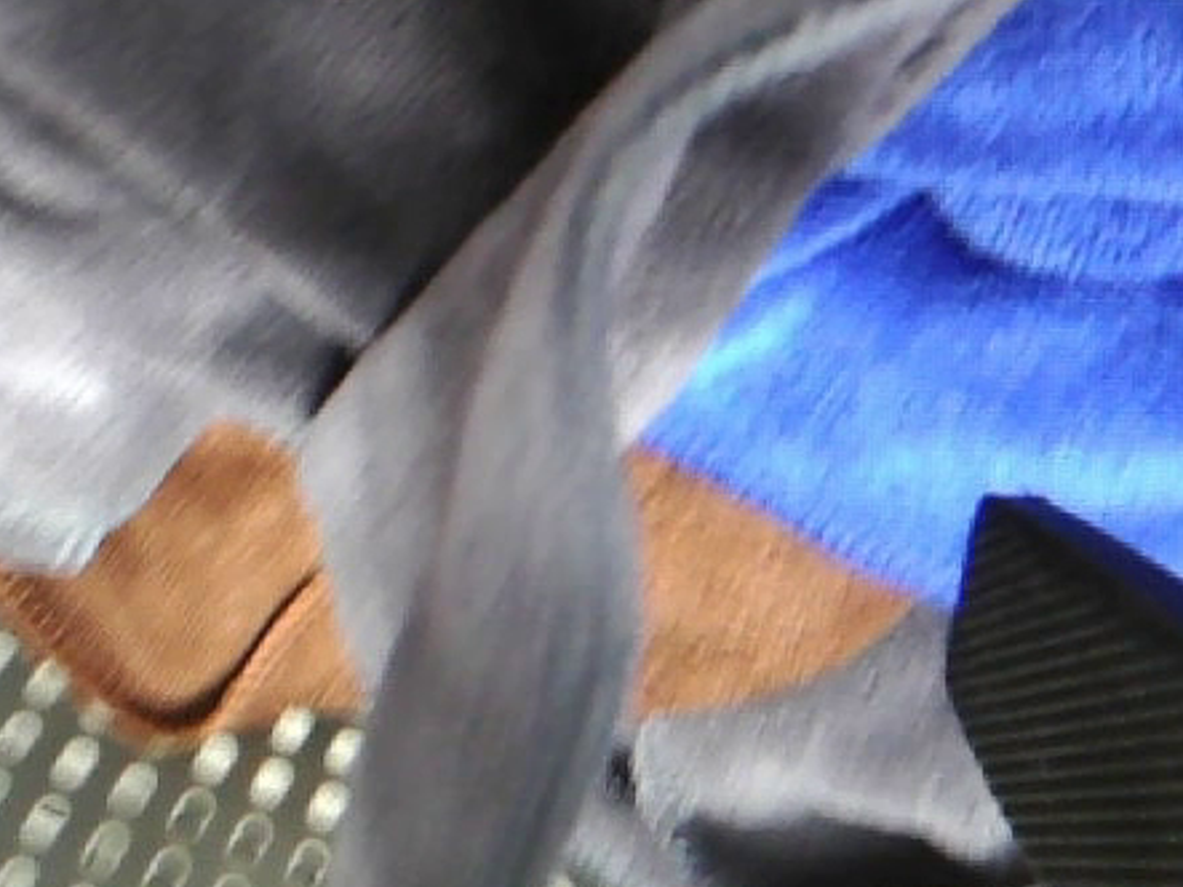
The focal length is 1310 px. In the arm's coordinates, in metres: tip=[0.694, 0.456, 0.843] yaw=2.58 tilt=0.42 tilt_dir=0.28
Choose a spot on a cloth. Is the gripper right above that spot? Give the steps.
Cloth: pixel (1037, 295)
Spot straight below the gripper: (434, 595)
Offset right in the picture ~ 0.054 m
Offset up in the picture ~ 0.004 m
Picture right, in the arm's axes = (cos(yaw), sin(yaw)) = (cos(2.58), sin(2.58)) = (-0.846, 0.533)
Picture up, in the arm's axes = (-sin(yaw), cos(yaw)) = (-0.533, -0.846)
Move = offset right * picture right + offset up * picture up = 0.054 * (-0.846, 0.533) + 0.004 * (-0.533, -0.846) = (-0.048, 0.025) m
Goal = tip + move = (0.694, 0.456) + (-0.048, 0.025) = (0.646, 0.481) m
Distance to move = sqrt((-0.048)**2 + 0.025**2) = 0.054 m
Lined up (within 0.02 m)? 0.054 >= 0.02, so no
